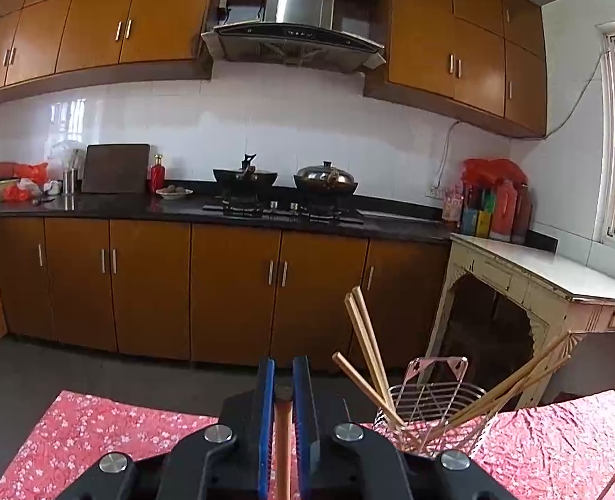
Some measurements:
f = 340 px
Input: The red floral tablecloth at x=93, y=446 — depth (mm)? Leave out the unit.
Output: 303
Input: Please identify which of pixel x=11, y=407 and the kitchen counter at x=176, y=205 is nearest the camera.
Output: pixel x=11, y=407
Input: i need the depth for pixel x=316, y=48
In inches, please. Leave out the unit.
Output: 55.0
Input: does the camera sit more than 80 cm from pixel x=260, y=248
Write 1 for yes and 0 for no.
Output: 1
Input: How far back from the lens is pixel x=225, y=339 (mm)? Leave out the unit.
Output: 1435
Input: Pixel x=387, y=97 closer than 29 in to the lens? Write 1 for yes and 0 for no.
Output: 0
